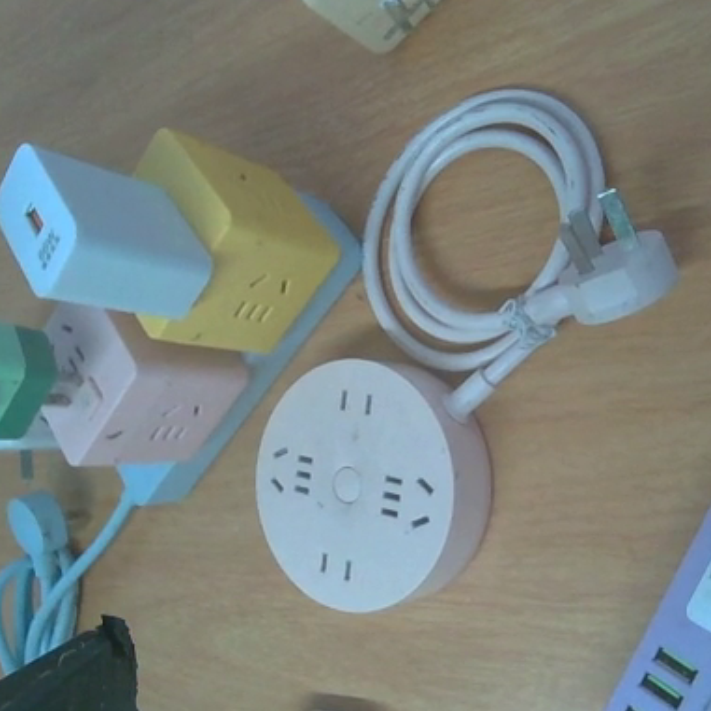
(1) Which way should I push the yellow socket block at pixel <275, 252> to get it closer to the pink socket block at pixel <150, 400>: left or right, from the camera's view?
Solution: left
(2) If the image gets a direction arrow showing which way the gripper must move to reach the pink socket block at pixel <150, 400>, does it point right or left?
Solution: left
